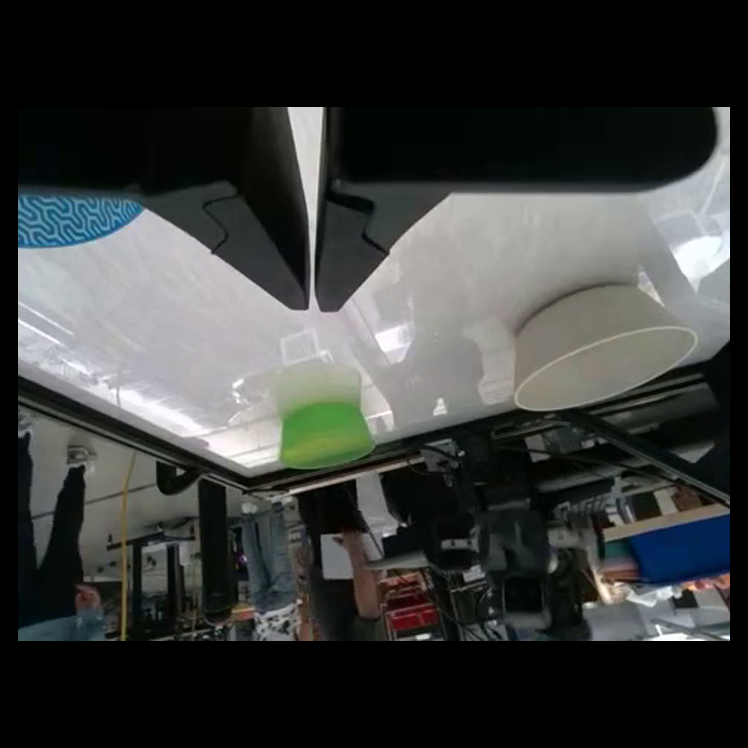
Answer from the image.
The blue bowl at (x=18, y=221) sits 0.196 m from the camera.
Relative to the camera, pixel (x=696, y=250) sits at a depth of 0.448 m.
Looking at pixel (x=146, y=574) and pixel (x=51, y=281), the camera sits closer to pixel (x=51, y=281).
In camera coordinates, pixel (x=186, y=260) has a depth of 0.336 m.
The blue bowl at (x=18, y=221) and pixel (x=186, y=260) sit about 0.142 m from each other.
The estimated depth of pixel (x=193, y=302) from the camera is 0.381 m.
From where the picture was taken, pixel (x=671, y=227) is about 0.411 m away.
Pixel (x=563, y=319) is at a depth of 0.442 m.
